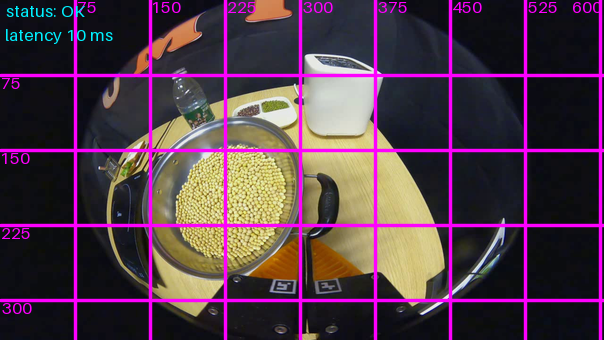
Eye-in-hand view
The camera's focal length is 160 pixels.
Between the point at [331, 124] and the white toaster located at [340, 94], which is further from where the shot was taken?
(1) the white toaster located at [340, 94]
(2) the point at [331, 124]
2
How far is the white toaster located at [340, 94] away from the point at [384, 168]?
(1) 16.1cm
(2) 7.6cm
1
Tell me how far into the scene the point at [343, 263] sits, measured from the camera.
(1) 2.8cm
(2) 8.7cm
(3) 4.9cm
2
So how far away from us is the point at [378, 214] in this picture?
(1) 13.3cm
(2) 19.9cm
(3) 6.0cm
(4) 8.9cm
2
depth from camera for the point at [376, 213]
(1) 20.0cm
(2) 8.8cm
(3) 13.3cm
1
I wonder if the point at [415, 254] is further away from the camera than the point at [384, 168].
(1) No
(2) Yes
1
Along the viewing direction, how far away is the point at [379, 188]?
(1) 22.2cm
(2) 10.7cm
1
